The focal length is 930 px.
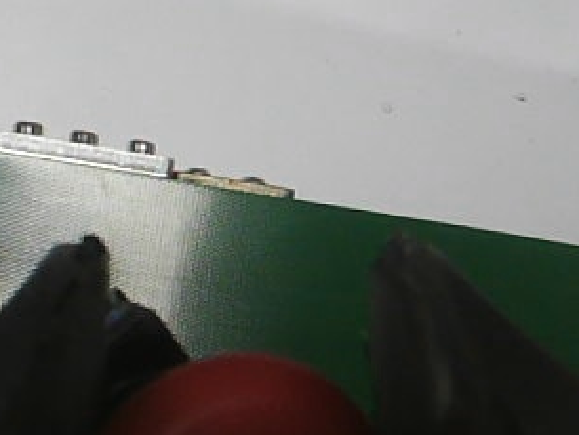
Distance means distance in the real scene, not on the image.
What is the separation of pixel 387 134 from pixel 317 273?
104 mm

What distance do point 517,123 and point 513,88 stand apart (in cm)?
1.3

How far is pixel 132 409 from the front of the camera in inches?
4.46

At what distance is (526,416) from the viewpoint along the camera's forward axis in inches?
3.35

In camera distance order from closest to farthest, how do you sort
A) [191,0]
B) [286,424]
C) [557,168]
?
[286,424] → [191,0] → [557,168]

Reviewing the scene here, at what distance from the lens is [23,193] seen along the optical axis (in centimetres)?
21.2

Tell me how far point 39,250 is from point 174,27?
0.378 ft

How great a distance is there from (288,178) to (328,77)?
39mm

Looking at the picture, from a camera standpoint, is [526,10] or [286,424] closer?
[286,424]

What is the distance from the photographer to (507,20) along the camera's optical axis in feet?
1.15

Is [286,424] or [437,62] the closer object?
[286,424]

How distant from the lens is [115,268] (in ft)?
0.72

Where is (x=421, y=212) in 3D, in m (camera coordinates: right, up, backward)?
(0.046, 0.002, -0.330)

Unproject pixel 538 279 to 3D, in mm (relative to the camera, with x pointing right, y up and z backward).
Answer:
(66, -16, -259)

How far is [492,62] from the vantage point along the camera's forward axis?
1.133ft

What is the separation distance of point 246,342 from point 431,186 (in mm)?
126

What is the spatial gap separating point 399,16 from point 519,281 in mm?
118

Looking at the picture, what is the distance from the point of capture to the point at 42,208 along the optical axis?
0.699ft

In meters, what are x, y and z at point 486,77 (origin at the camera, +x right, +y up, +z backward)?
(0.072, 0.051, -0.344)

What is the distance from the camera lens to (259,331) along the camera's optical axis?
23.0 cm

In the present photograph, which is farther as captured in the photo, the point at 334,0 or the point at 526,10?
the point at 526,10

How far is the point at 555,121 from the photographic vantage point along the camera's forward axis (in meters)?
0.35

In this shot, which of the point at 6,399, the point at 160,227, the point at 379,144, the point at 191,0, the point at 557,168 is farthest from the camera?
the point at 557,168
